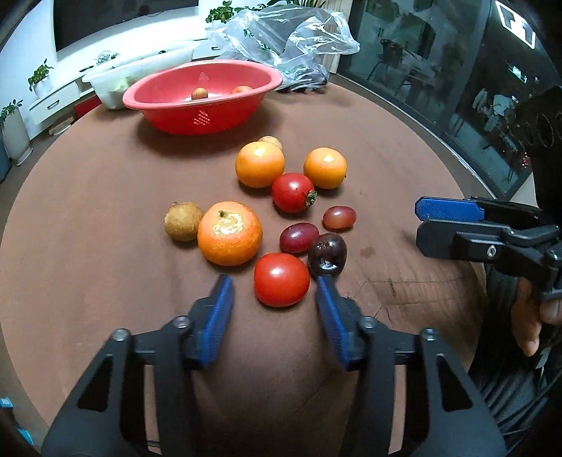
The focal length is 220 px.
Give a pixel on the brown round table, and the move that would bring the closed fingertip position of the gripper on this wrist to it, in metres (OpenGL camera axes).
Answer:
(88,211), offset (-0.173, 0.048, -0.016)

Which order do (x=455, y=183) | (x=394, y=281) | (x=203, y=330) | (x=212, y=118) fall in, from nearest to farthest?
1. (x=203, y=330)
2. (x=394, y=281)
3. (x=212, y=118)
4. (x=455, y=183)

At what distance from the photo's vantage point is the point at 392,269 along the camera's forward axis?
5.79 inches

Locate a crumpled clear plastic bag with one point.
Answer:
[285,42]

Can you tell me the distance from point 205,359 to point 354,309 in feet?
0.22

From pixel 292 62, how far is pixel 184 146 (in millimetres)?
198

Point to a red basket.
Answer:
[202, 95]

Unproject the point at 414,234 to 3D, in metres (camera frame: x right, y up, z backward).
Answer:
(0.129, -0.008, -0.170)

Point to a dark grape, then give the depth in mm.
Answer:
(327, 254), 125 mm

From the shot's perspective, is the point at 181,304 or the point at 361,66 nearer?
the point at 181,304

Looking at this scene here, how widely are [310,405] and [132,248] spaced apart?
157mm

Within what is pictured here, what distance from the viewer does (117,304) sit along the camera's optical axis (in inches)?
4.31

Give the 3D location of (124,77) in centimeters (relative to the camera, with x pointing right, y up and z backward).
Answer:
(-22.1, 21.8, -20.4)

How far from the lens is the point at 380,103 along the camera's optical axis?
1721 millimetres

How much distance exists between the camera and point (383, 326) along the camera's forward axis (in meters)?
0.07

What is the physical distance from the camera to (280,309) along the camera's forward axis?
0.407ft

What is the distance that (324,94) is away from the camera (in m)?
0.35

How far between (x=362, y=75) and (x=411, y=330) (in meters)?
2.92

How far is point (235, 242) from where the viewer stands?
0.388 ft

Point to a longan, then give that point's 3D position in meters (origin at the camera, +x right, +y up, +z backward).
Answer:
[183,220], at (-0.057, 0.003, -0.128)

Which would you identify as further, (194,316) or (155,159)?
(155,159)

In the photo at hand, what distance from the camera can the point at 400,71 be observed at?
1.68 meters
